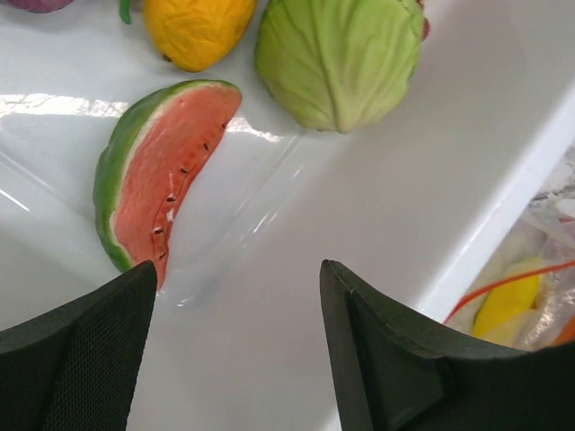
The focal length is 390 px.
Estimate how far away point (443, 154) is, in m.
0.210
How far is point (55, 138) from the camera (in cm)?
24.2
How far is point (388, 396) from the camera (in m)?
0.076
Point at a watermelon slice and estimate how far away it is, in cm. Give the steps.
Position in the image: (172, 125)
Edge pixels: (113, 262), (191, 79)
Apparent size = √((191 - 113)² + (262 - 79)²) = 199 px
Actual size ≈ 12.1 cm
Depth = focal length × actual size / apparent size = 390 × 12.1 / 199 = 23.7 cm
